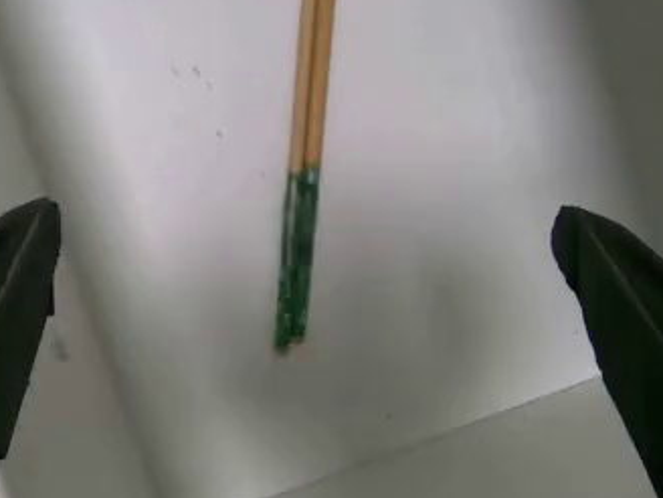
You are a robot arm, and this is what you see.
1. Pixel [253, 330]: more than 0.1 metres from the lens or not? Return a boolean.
True
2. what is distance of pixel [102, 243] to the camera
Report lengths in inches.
Pixel [102, 243] appears at a camera distance of 10.7 inches.
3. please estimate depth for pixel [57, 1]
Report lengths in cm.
The camera sees pixel [57, 1] at a depth of 26.1 centimetres.
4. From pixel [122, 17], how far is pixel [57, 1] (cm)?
The Euclidean distance from pixel [122, 17] to pixel [57, 1] measures 2.7 centimetres.
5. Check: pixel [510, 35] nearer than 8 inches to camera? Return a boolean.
False
